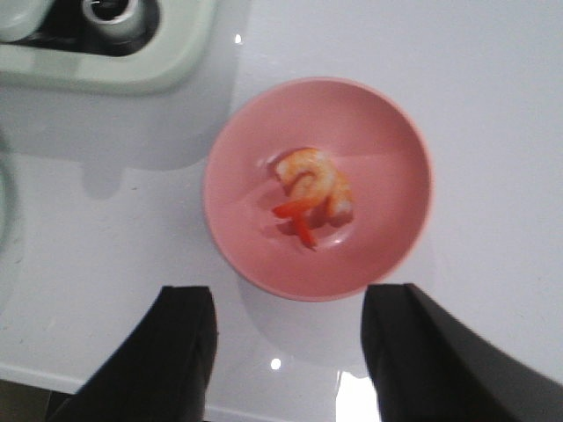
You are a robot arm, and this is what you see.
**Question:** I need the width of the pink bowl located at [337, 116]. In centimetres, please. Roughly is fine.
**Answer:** About 14 centimetres.

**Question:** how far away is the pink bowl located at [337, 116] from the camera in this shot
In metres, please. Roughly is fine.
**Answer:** About 0.29 metres.

